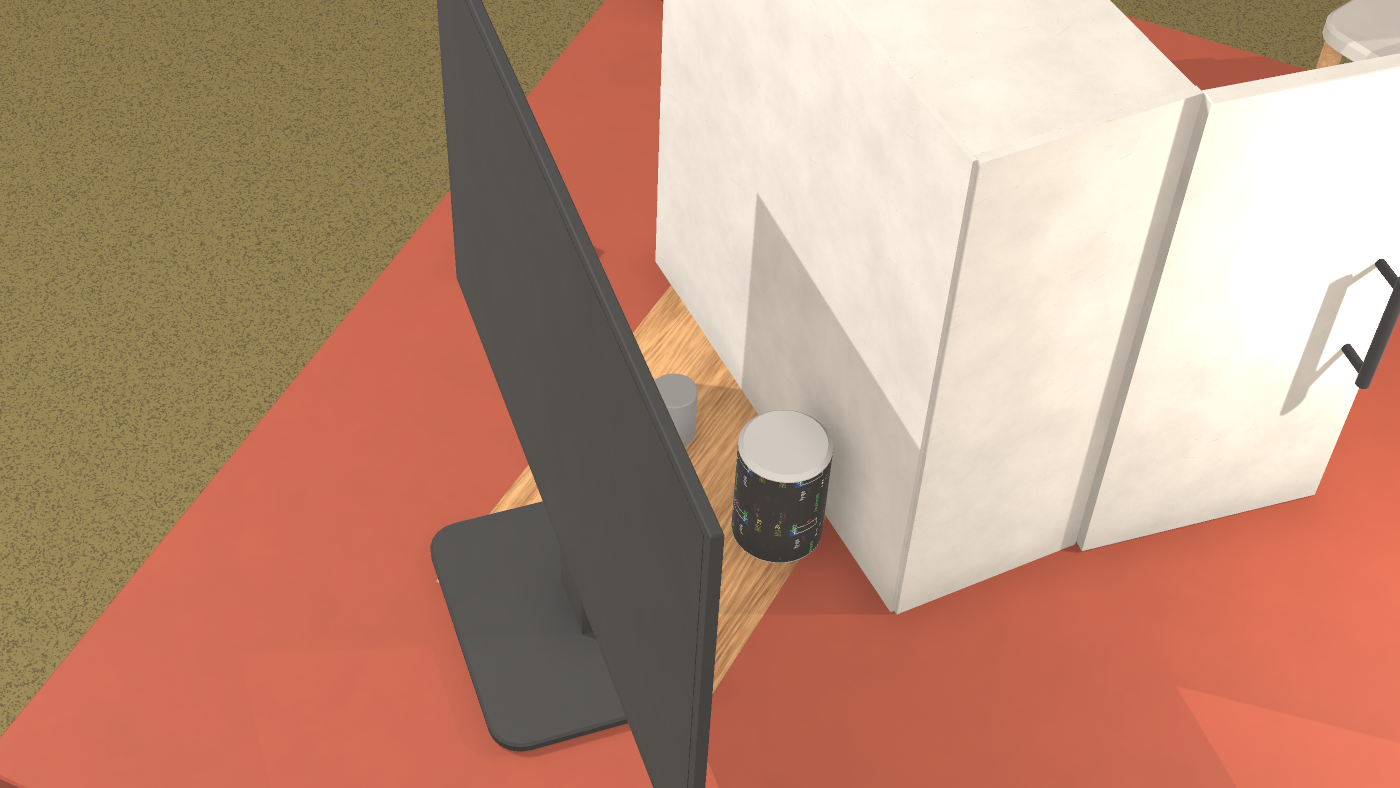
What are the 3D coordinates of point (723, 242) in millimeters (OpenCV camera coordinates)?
(20, -126, 1691)

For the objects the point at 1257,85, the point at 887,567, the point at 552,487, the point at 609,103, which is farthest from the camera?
the point at 609,103

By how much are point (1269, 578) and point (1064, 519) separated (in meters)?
0.178

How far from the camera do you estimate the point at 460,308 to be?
1.814 m

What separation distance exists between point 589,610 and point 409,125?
6.225ft

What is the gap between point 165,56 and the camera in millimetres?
3315

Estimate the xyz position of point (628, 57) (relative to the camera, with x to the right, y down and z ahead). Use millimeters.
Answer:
(-72, -340, 2060)

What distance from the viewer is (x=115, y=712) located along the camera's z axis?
152.0 centimetres

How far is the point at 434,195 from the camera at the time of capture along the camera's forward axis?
3118 mm

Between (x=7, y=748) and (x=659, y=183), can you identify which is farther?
(x=659, y=183)

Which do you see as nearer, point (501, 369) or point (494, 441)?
point (501, 369)

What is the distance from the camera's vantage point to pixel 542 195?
1.283 metres

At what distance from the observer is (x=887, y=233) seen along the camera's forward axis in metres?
1.400

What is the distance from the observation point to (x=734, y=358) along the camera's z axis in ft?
5.753

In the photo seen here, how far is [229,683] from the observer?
1541 millimetres

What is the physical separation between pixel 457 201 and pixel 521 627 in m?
0.338

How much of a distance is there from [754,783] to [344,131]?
1.941m
